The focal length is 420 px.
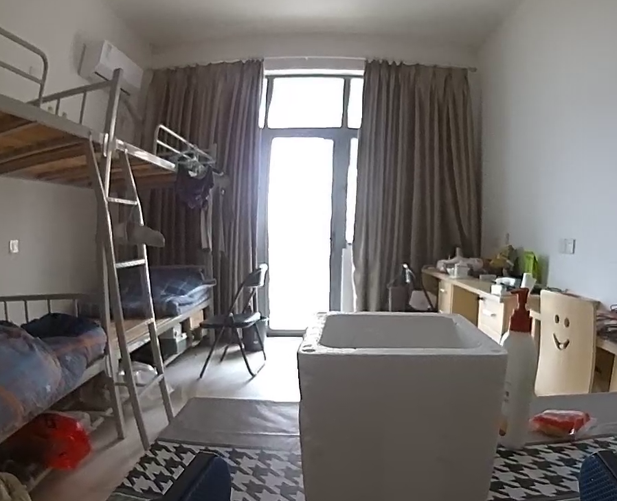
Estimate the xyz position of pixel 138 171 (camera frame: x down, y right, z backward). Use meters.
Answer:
(-0.574, -1.186, -2.738)

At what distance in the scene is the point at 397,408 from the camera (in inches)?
11.83

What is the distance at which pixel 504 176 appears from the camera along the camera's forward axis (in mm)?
3075

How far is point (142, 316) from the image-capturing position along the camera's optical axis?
2773mm

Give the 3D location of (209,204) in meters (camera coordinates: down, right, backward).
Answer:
(-0.395, -0.827, -3.468)

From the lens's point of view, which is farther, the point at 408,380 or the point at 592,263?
the point at 592,263

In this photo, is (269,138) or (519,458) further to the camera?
(269,138)

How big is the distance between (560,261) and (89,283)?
11.260 feet

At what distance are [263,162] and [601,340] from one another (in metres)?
3.383

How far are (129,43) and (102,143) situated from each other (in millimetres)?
2307

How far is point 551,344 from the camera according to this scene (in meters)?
1.226

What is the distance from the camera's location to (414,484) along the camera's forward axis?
303 millimetres

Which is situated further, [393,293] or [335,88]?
[335,88]

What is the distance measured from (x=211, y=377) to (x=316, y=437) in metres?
2.670

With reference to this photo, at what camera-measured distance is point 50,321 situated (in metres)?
1.689

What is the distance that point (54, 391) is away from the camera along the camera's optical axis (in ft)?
3.930

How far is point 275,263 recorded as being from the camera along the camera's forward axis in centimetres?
396.0
